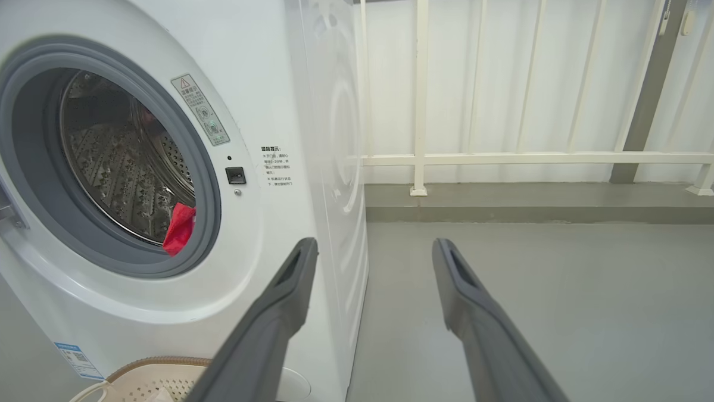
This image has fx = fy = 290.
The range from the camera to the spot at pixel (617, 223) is 38 inches.
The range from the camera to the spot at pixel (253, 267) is 15 inches.
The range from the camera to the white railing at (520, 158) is 42 inches.
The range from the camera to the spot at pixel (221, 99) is 12 inches.
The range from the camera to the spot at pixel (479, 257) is 35 inches.
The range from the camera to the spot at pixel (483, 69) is 39 inches.
